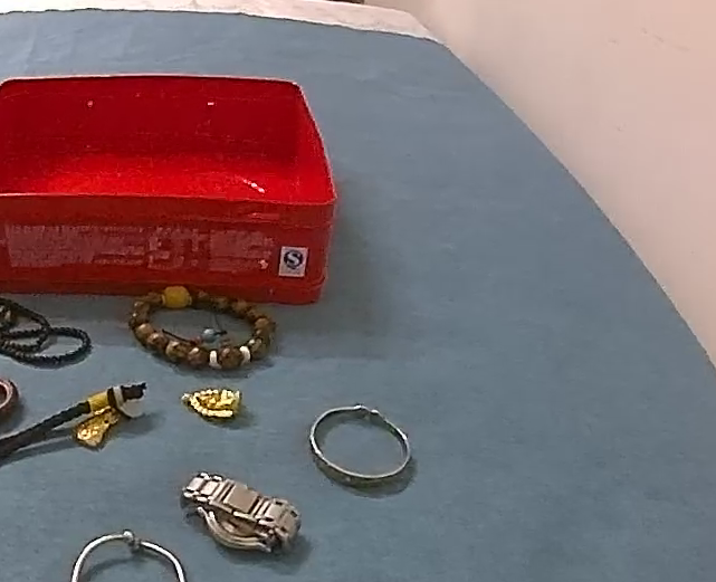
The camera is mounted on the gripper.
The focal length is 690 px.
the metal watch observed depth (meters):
0.259
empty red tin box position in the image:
(127,247)
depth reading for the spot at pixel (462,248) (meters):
0.513
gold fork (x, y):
Gold fork not visible
